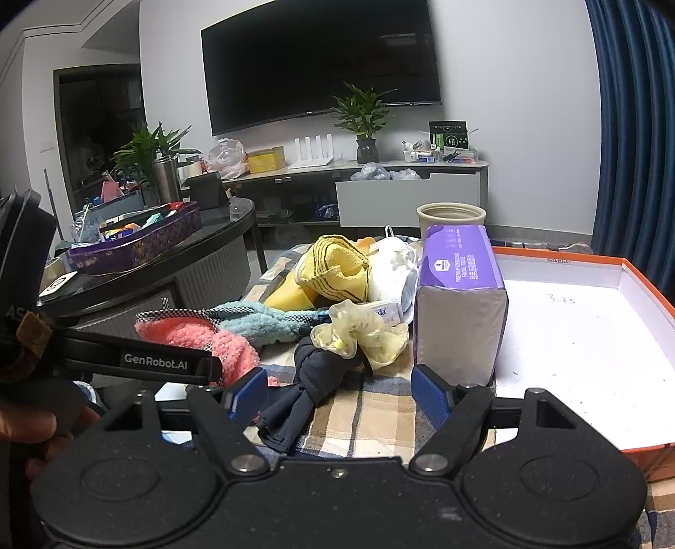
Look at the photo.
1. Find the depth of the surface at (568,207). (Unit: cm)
143.6 cm
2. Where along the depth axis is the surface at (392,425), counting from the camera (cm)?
24.0 cm
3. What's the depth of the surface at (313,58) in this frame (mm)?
1403 mm
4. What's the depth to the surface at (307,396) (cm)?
26.3 cm
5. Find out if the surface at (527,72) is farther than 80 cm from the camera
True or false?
true
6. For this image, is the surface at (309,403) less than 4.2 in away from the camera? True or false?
false
